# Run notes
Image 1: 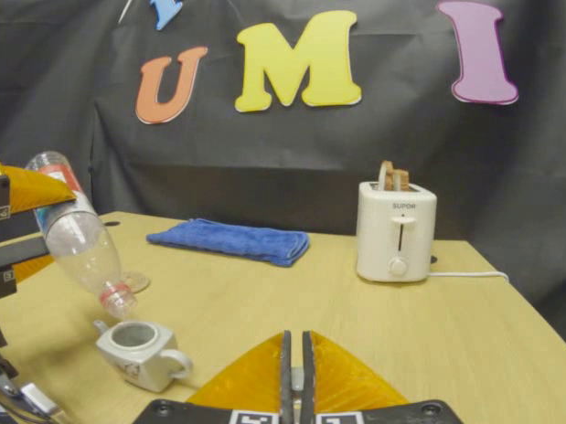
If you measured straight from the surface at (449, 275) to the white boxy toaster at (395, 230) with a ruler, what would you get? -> about 0.159 meters
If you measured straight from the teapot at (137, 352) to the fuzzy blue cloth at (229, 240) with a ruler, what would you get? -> about 0.443 meters
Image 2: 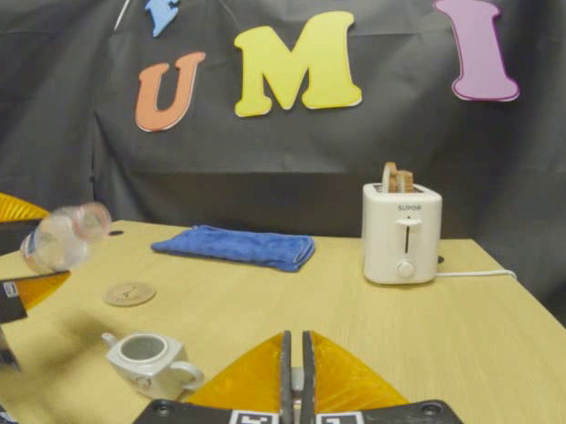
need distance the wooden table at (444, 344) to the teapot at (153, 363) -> about 0.303 meters
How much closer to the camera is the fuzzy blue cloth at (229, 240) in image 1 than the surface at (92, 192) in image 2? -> 0.446 meters
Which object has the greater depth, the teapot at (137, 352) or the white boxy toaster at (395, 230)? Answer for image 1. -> the white boxy toaster
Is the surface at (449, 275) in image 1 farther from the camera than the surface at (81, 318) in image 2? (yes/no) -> yes
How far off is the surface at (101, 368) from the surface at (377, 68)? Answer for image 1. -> about 0.785 meters
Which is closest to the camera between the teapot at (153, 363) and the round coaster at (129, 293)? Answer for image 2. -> the teapot
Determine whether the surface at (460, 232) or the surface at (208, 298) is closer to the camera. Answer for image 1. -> the surface at (208, 298)
